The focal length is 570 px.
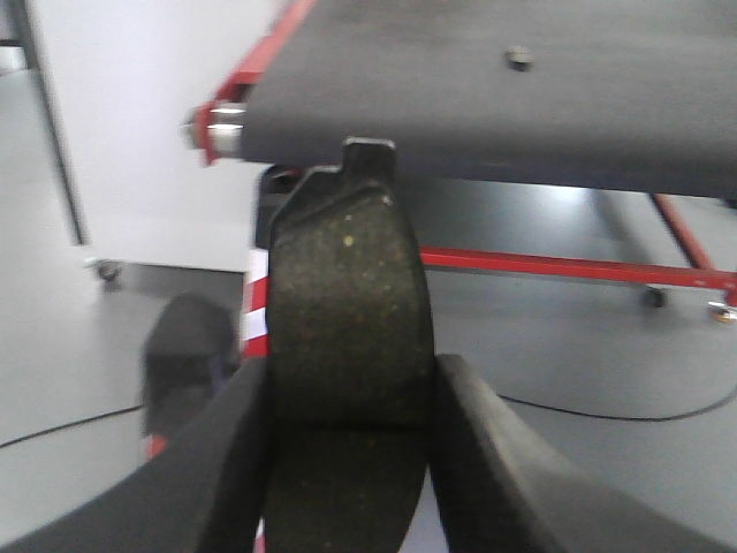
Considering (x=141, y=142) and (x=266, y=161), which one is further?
(x=141, y=142)

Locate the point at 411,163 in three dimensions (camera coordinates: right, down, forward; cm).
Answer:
(8.6, -13.1, 83.0)

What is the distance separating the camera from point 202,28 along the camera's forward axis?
1247mm

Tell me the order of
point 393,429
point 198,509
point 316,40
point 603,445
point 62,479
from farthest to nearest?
point 603,445 → point 62,479 → point 316,40 → point 393,429 → point 198,509

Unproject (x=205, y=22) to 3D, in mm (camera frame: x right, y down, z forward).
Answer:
(-319, -498, 1237)

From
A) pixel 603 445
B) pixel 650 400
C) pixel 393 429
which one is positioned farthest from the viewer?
pixel 650 400

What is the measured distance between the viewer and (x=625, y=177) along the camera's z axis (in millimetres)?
807

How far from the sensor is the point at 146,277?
182.5 centimetres

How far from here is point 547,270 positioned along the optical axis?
5.766 ft

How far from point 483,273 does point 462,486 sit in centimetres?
185.1

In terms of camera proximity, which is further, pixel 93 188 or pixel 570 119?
pixel 93 188

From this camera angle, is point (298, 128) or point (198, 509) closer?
point (198, 509)

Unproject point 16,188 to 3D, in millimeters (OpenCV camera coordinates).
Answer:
(-1335, -255, 2276)

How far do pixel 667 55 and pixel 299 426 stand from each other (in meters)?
1.177

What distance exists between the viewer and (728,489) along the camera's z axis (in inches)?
50.32

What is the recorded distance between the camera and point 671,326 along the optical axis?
170.6 centimetres

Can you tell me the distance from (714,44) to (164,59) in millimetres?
1155

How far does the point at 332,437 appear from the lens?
117 millimetres

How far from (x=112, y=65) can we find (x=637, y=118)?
1.127 metres

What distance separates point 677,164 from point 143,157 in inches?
47.87

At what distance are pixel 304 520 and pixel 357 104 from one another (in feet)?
2.601

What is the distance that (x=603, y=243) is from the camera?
205.2cm

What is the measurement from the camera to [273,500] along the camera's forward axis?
11.6 centimetres
